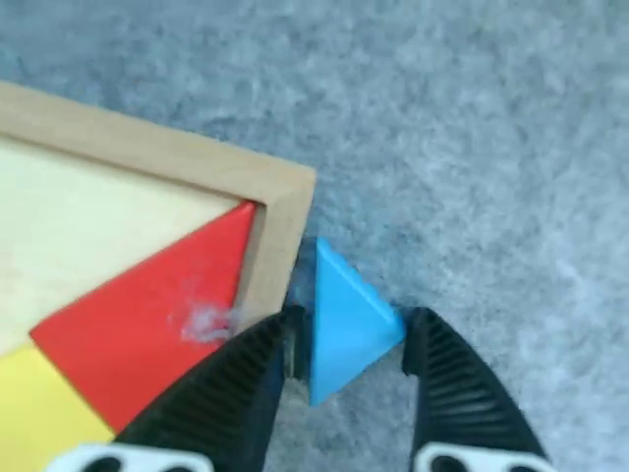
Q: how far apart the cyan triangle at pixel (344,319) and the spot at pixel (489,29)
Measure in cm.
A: 7.3 cm
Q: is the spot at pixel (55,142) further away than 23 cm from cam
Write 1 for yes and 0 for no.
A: 0
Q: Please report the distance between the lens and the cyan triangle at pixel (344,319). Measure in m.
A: 0.109 m
